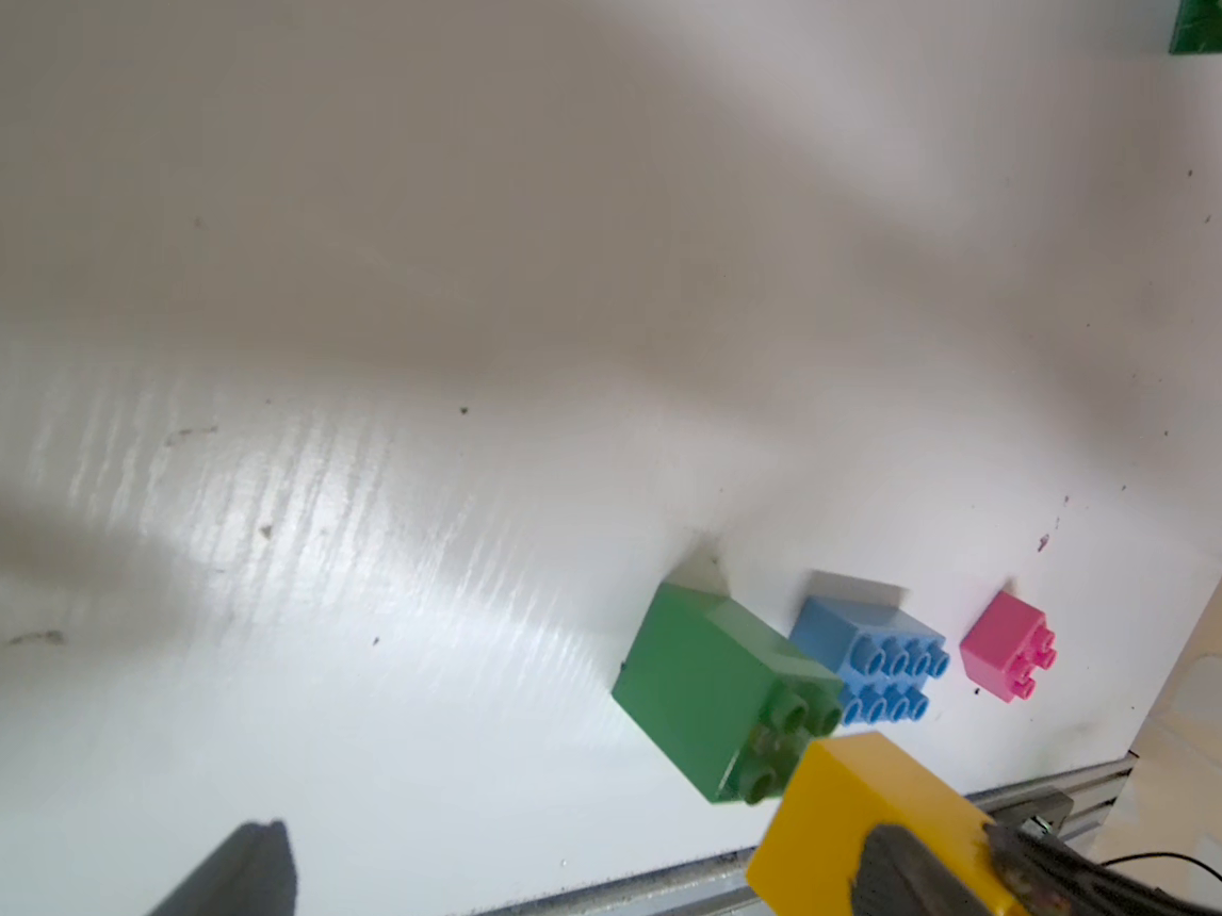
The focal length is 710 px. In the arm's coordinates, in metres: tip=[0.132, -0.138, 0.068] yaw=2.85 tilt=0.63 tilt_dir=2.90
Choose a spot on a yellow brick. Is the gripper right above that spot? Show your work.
Yellow brick: pixel (858, 786)
Spot straight below the gripper: (398, 629)
Error right in the picture ≈ 0.068 m
Error up in the picture ≈ -0.031 m
Picture right, in the arm's axes = (cos(yaw), sin(yaw)) = (cos(2.85), sin(2.85)) = (-0.958, 0.287)
Picture up, in the arm's axes = (-sin(yaw), cos(yaw)) = (-0.287, -0.958)
Move = error right × picture right + error up × picture up = 0.068 × (-0.958, 0.287) + (-0.031) × (-0.287, -0.958) = (-0.056, 0.049) m
Target = tip + move = (0.132, -0.138) + (-0.056, 0.049) = (0.076, -0.089) m
Length of the move = √((-0.056)² + 0.049²) = 0.074 m
Lined up (within 0.02 m)? 0.074 ≥ 0.02, so no
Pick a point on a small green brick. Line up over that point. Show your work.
Small green brick: pixel (730, 697)
Spot straight below the gripper: (398, 629)
Error right in the picture ≈ 0.064 m
Error up in the picture ≈ -0.029 m
Picture right, in the arm's axes = (cos(yaw), sin(yaw)) = (cos(2.85), sin(2.85)) = (-0.958, 0.287)
Picture up, in the arm's axes = (-sin(yaw), cos(yaw)) = (-0.287, -0.958)
Move = error right × picture right + error up × picture up = 0.064 × (-0.958, 0.287) + (-0.029) × (-0.287, -0.958) = (-0.053, 0.046) m
Target = tip + move = (0.132, -0.138) + (-0.053, 0.046) = (0.079, -0.092) m
Length of the move = √((-0.053)² + 0.046²) = 0.070 m
Lined up before moving (within 0.02 m)? 0.070 ≥ 0.02, so no
